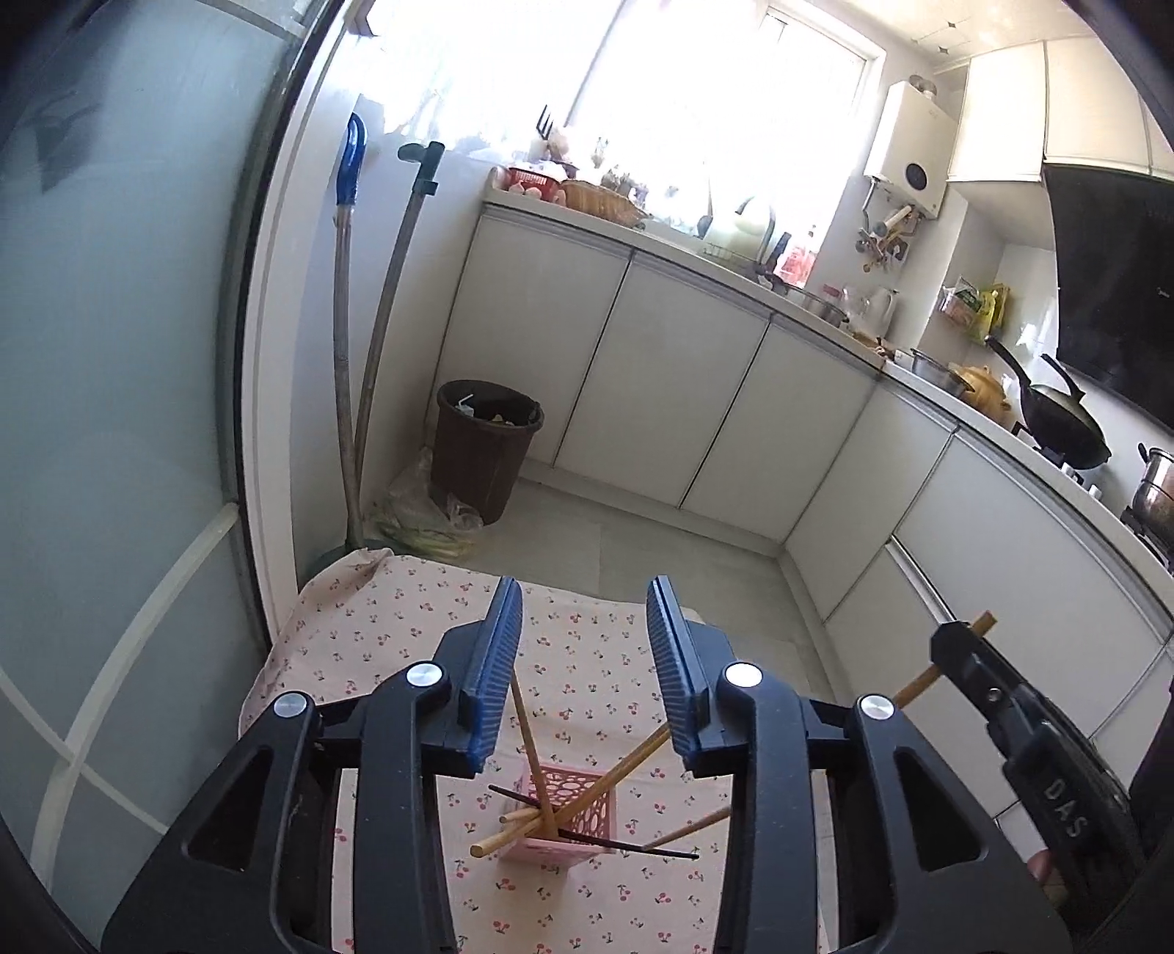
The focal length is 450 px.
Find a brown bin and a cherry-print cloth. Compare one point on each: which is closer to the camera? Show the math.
Brown bin: pixel (478, 455), depth: about 98.5 cm
Cherry-print cloth: pixel (373, 614), depth: about 48.5 cm
Comparison: 48.5 < 98.5
Closer: cherry-print cloth
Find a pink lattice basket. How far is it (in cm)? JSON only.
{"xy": [569, 783], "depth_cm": 32.1}
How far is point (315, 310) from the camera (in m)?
0.481
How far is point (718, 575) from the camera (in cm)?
129.2
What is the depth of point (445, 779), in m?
0.346
